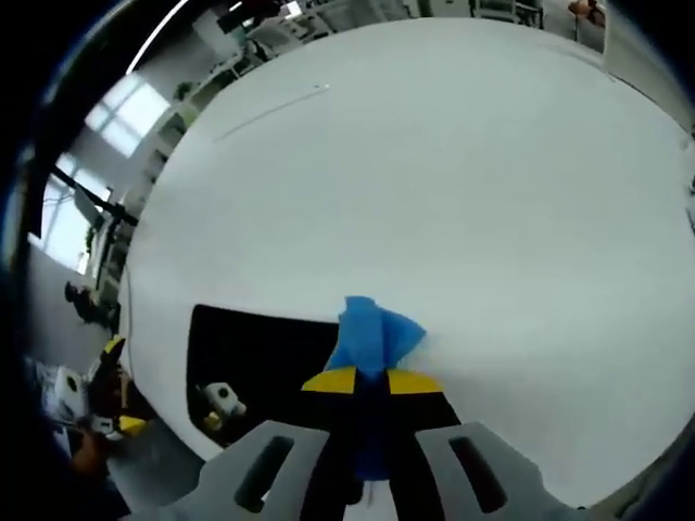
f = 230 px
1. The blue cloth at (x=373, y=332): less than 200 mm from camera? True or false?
True
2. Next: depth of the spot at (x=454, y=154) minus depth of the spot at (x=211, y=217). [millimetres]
-94 mm
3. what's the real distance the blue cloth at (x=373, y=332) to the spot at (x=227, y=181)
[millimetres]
333 mm
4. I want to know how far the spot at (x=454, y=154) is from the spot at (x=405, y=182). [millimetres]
59 mm
